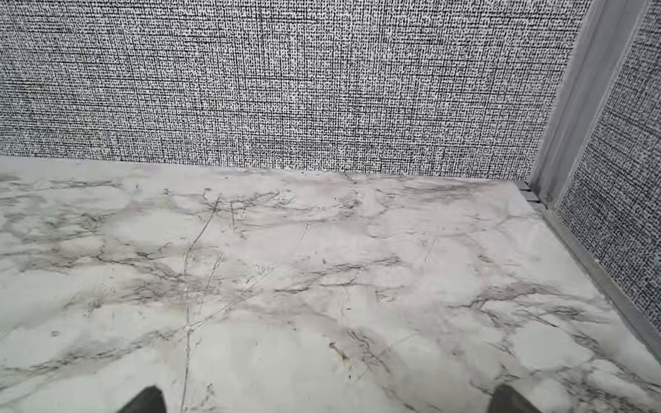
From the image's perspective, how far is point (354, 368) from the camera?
228mm

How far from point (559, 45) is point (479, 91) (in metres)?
0.10

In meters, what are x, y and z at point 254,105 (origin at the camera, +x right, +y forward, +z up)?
(-0.106, 0.465, 0.130)

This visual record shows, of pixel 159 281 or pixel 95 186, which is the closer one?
pixel 159 281

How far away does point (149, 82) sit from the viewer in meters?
0.46

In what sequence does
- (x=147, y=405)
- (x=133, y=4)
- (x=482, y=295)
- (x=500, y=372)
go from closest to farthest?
(x=147, y=405) < (x=500, y=372) < (x=482, y=295) < (x=133, y=4)

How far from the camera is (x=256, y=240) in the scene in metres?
0.34

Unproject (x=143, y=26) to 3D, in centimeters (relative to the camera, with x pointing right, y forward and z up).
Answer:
(-23.9, 42.8, 21.3)

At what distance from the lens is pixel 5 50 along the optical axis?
44.6 cm

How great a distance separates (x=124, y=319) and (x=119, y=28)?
0.36 meters

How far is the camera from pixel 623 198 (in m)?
0.37

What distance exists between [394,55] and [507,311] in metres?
0.31

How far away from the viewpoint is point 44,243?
33.9 cm

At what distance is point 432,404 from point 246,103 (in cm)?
40.3

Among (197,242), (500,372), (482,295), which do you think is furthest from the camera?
(197,242)

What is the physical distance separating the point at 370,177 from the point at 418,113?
105mm

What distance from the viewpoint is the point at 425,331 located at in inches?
10.02

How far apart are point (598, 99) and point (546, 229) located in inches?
6.34

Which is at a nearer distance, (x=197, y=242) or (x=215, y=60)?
(x=197, y=242)

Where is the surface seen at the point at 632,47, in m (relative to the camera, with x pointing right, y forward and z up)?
(0.327, 0.367, 0.159)

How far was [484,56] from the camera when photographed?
16.79 inches

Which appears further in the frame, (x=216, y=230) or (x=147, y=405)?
(x=216, y=230)

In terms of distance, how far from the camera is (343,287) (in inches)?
11.48
